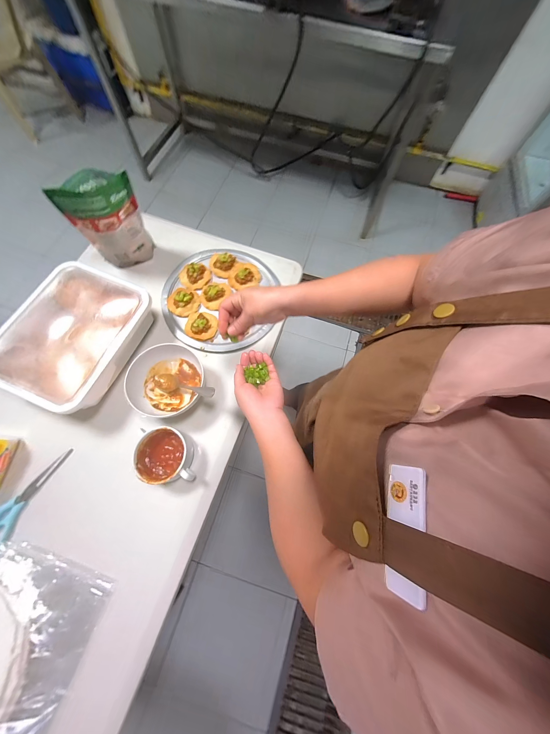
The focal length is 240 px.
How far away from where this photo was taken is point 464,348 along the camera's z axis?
187 millimetres

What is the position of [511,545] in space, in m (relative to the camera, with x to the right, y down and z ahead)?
(0.118, 0.089, 0.121)

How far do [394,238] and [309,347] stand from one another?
3.958 feet

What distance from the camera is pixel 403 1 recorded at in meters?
1.05

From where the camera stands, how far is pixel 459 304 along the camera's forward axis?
0.677ft

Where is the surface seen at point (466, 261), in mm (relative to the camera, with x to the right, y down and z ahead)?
(202, -111, 255)

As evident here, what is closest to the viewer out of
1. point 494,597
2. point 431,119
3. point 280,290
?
point 494,597

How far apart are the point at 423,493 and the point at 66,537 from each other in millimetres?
643

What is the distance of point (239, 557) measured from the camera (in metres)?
1.17

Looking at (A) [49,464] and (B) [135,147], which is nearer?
(A) [49,464]

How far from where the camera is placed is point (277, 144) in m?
2.18

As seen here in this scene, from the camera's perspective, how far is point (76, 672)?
1.335 feet

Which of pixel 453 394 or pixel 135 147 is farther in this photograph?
pixel 135 147

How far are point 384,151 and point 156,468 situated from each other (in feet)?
8.60

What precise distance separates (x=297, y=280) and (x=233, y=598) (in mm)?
1386

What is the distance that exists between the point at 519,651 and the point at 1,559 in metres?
0.73

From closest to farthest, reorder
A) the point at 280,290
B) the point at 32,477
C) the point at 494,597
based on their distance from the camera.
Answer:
the point at 494,597 → the point at 280,290 → the point at 32,477

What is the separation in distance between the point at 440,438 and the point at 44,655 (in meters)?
0.71

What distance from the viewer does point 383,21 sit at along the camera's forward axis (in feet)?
3.29

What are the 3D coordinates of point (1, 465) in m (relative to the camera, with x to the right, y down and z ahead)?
(-0.547, 0.197, 0.483)

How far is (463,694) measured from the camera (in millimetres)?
104

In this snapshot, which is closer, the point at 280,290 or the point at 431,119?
the point at 280,290

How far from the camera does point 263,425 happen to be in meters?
0.37
